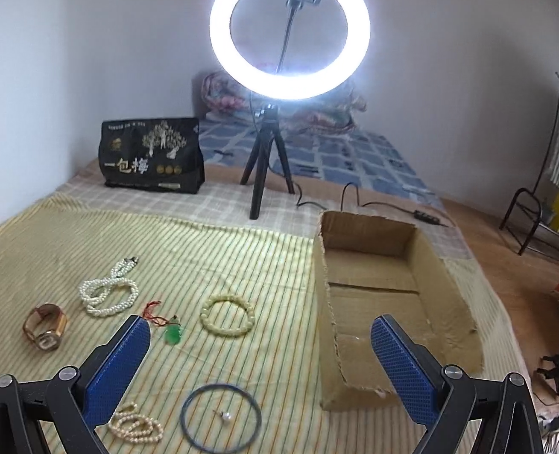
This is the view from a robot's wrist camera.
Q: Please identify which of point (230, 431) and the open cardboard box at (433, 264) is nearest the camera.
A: point (230, 431)
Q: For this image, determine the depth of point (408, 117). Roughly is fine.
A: 145 cm
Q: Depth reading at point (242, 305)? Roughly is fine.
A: 30 cm
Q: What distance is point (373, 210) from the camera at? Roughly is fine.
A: 54 cm
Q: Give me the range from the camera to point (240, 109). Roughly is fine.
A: 111 cm
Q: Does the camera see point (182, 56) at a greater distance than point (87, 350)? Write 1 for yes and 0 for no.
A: 1
